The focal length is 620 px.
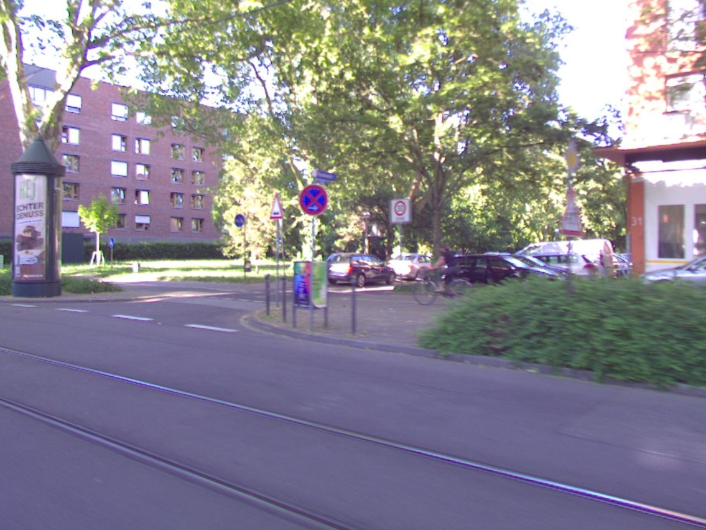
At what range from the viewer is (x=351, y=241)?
64.2m

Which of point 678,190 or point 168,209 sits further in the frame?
point 168,209

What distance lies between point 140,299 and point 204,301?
2.39 metres

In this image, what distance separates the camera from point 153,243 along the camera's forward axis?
245ft

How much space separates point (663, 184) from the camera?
20.2 meters

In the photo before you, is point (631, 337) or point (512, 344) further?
point (512, 344)

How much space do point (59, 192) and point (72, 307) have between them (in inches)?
188

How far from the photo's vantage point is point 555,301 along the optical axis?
873 cm

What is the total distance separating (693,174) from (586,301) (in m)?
13.4

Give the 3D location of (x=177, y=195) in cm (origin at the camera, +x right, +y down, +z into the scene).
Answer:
(-2230, -852, 7733)

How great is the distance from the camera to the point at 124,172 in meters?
71.5

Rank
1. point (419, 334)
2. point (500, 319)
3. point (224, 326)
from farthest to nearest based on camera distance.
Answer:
point (224, 326)
point (419, 334)
point (500, 319)

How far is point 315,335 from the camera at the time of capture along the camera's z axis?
35.8 ft

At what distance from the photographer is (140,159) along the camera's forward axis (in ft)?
240

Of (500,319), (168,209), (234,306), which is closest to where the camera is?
(500,319)

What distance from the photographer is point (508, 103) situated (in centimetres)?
1776

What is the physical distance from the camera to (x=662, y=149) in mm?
19865

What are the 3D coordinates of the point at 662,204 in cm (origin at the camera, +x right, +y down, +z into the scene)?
(986, -188, 2024)

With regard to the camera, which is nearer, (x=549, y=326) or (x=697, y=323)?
(x=697, y=323)

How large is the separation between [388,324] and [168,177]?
68.9 metres

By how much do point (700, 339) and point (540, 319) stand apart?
74.0 inches

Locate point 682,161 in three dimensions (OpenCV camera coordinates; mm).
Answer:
(10217, -3150, 19699)

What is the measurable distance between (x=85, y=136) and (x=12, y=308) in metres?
55.5
